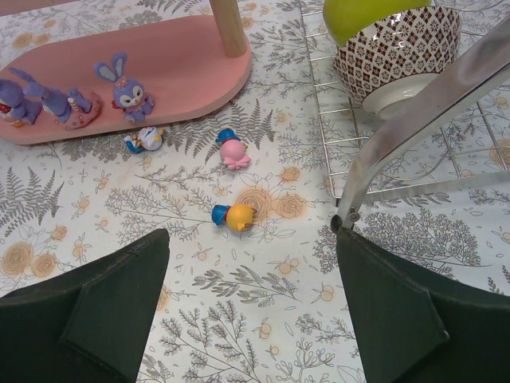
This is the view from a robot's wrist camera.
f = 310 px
[request] Determine where the blue hat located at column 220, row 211 lies with respect to the gripper's fingertips, reporting x, y, z in centimetres with camera axes x right, y up, z forward.
[reply] -3.5, 0.2, 17.9
[request] What translation, in centimetres, carries the fingertip point onto the yellow-hatted toy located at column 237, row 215? Express it along the camera axes: x right, y up, z forward.
[reply] -1.6, -0.2, 16.9
